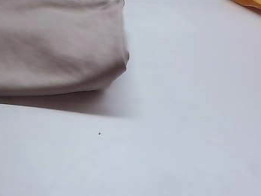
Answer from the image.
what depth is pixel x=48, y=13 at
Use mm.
Looks like 422 mm.
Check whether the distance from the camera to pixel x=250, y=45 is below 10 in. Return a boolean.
False
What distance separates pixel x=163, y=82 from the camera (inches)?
Looks like 15.1 in.
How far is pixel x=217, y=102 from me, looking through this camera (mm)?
Its depth is about 365 mm.
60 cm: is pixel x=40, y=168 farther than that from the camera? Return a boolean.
False
